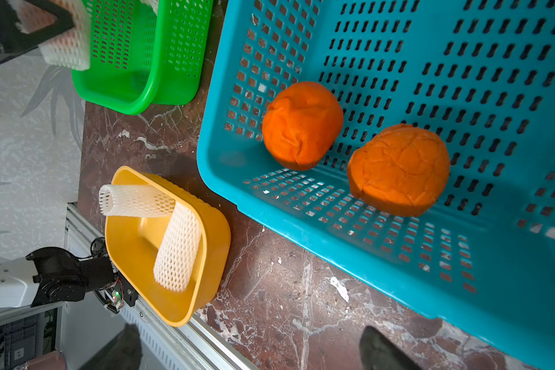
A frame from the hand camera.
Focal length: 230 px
[request] What move in the plane at right angles to the fingers makes the tool tip face the blue basket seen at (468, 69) head-on?
A) left: 175 millimeters; up: 96 millimeters
B) right: 175 millimeters; up: 96 millimeters
C) left: 175 millimeters; down: 96 millimeters
D) right: 175 millimeters; down: 96 millimeters
[reply] B
[request] State the distance between the gripper fingertips and the orange seen at (303, 119).
A) 390 millimeters
B) 247 millimeters
C) 156 millimeters
D) 99 millimeters
[reply] C
[request] Find the left/right offset of the yellow tray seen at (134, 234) relative to the tips of the gripper.
A) left: 222 millimeters
B) right: 222 millimeters
[reply] A
[request] Compute the distance along the gripper's forward axis from the finger tips to the yellow tray.
A) 307 millimeters
B) 101 millimeters
C) 536 millimeters
D) 176 millimeters
[reply] A
